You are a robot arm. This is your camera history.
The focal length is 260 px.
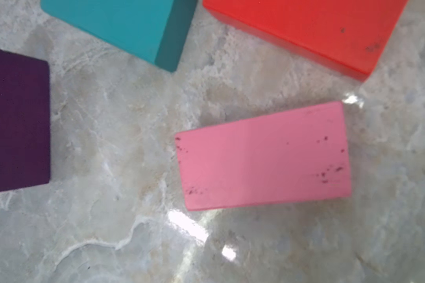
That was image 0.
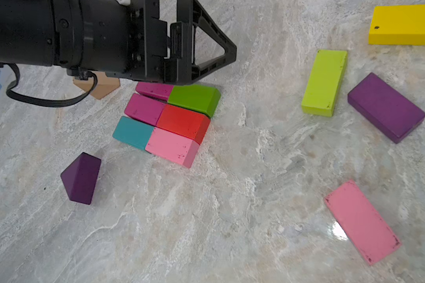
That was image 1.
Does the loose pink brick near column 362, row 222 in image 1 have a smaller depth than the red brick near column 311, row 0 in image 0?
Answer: no
